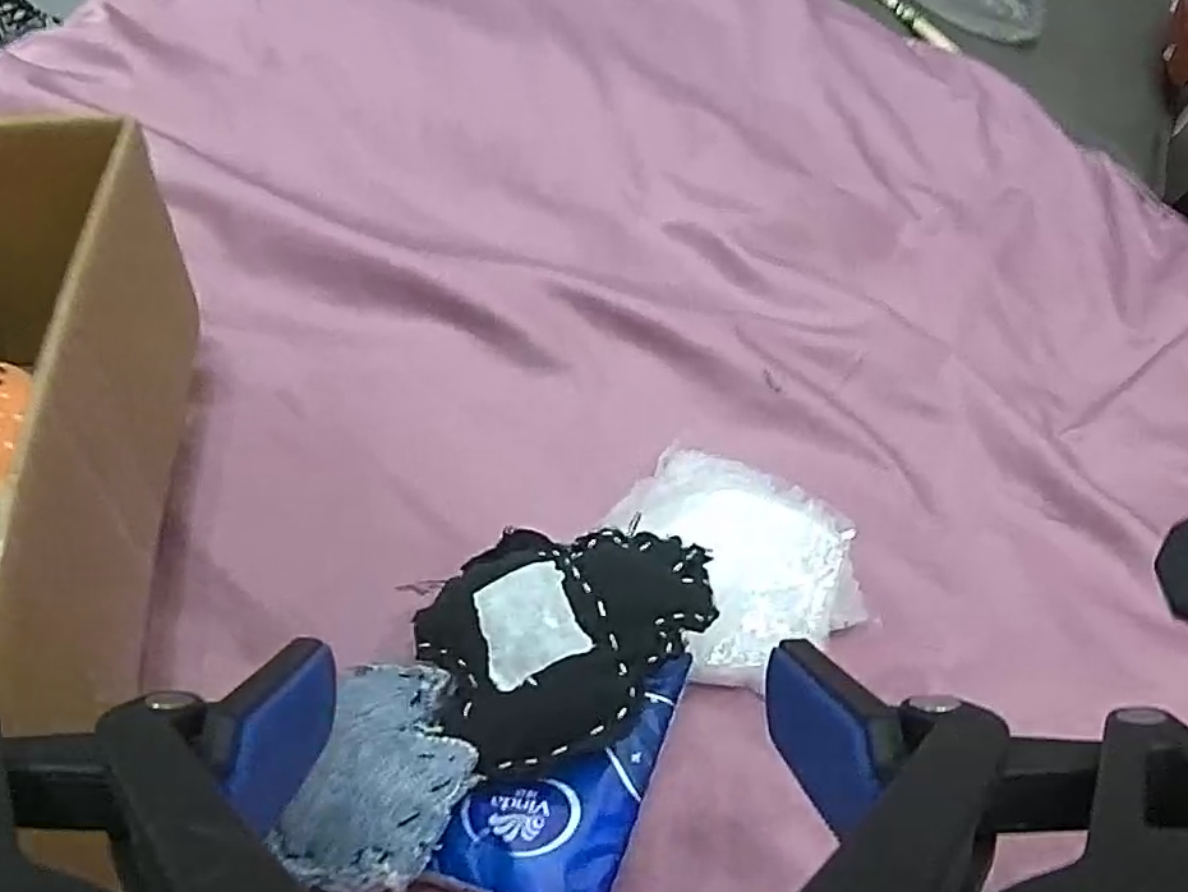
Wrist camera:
Query: Pretend the robot grabs the grey plush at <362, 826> and brings it to the black stitched cloth at <547, 635>. Does the gripper carry it left or right in the frame?
Result: Right
Query: Horizontal position check: is the blue tissue pack right or left of the grey plush in the image?
Result: Right
Query: Is the black stitched cloth at <547, 635> more than 20 cm wide from edge to edge?
Result: No
Query: To put the black stitched cloth at <547, 635> at the blue tissue pack, which way in the frame must it move? Answer with up or down.
Result: Down
Query: To reach the grey plush in this image, which way should the black stitched cloth at <547, 635> go vertically?
Result: Down
